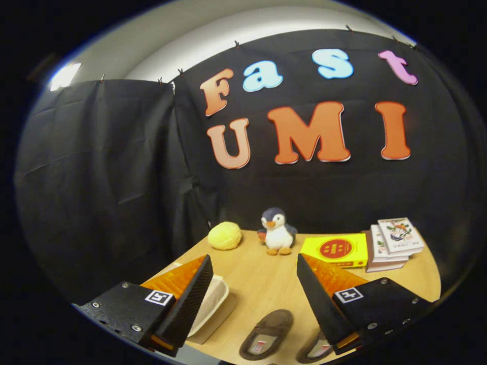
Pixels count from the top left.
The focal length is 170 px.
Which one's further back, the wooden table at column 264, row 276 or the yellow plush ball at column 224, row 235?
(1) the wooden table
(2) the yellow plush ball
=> (2) the yellow plush ball
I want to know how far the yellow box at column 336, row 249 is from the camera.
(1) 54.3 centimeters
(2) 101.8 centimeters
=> (1) 54.3 centimeters
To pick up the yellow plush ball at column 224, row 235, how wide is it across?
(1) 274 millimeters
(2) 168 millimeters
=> (2) 168 millimeters
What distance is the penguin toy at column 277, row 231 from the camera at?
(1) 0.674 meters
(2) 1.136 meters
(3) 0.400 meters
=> (1) 0.674 meters
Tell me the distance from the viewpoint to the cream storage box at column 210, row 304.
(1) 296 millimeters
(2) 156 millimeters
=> (1) 296 millimeters
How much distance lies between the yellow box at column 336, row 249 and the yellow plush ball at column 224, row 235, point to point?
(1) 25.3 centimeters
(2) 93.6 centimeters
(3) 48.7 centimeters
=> (3) 48.7 centimeters
